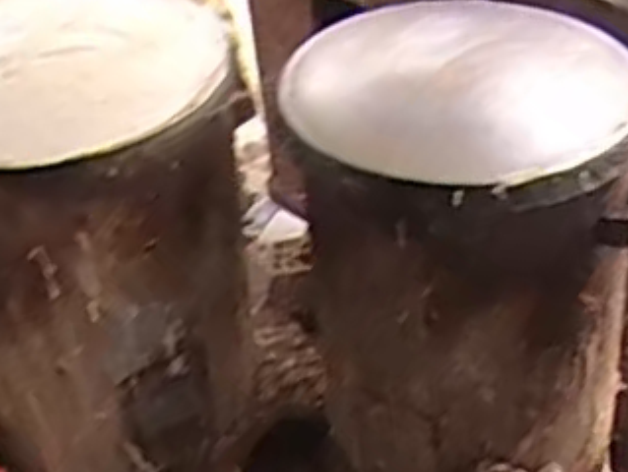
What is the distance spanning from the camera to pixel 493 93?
109.0 centimetres

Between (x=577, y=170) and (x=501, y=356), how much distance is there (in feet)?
0.769

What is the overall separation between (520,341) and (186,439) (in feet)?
1.487

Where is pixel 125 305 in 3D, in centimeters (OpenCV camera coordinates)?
(-19.9, 7.4, 119.2)

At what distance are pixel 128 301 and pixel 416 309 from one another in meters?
0.313

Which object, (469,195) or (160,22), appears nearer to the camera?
(469,195)

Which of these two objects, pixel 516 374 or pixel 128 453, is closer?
pixel 516 374

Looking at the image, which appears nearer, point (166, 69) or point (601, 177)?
point (601, 177)

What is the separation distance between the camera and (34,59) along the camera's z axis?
3.783ft

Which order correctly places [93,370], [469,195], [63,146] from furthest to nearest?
[93,370], [63,146], [469,195]

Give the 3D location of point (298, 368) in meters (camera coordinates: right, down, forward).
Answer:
(-0.020, 0.176, 1.473)

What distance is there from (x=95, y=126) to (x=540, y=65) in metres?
0.452

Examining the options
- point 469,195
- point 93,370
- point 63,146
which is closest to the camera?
point 469,195

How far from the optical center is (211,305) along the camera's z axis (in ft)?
4.220

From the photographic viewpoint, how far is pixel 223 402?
53.54 inches

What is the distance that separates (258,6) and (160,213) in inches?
25.00

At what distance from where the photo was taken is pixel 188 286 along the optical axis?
1242mm

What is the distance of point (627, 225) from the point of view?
1.042 metres

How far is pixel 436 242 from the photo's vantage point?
3.377 feet

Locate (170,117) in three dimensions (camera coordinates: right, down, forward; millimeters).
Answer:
(-142, -119, 1110)

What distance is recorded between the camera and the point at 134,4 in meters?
1.204

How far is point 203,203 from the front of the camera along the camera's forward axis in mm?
1206

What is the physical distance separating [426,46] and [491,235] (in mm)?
243
